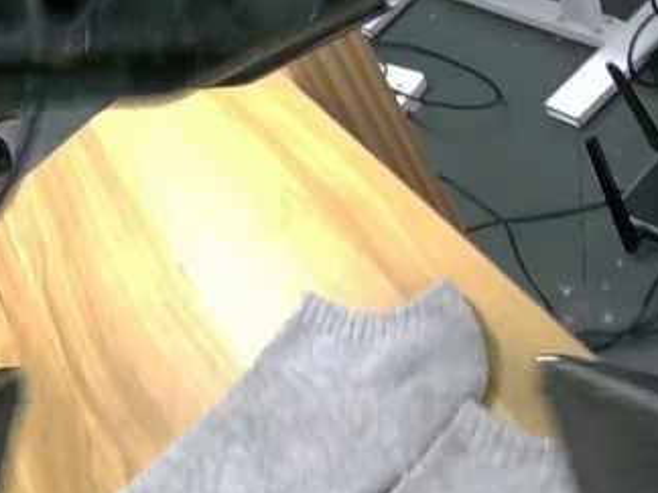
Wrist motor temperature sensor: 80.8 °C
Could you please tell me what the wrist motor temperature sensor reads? The wrist motor temperature sensor reads 80.8 °C.
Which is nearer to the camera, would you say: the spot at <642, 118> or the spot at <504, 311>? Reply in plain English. Of the spot at <504, 311> and the spot at <642, 118>, the one nearer the lens is the spot at <504, 311>.
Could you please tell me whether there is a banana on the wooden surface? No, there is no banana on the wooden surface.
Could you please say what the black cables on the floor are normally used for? Carrying power or data.
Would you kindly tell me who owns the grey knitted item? I can't tell from a photo.
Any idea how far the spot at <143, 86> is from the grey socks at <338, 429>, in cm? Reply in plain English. The direct distance between the spot at <143, 86> and the grey socks at <338, 429> works out to 20.5cm.
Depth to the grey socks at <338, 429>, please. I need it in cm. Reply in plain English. The depth of the grey socks at <338, 429> is 27.7cm.
